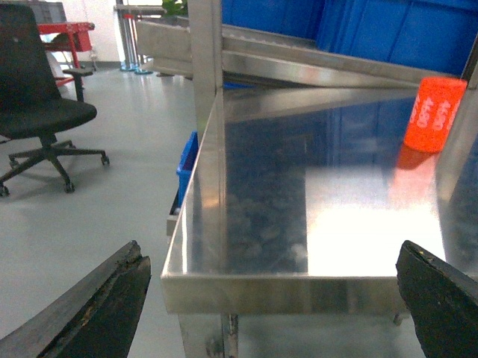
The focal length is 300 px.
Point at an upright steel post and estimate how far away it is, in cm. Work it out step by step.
Pixel: (206, 60)
Edge pixels: (193, 71), (222, 69)
Apparent size = sqrt((222 - 193)**2 + (71 - 69)**2) = 29 px
Real size ~ 6.4 cm
Distance = focal length * real size / apparent size = 300 * 6.4 / 29 = 66.2 cm
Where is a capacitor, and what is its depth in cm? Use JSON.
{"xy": [434, 113], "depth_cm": 36.3}
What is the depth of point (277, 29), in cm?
115.1
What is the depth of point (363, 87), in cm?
70.9
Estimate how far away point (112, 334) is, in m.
0.078
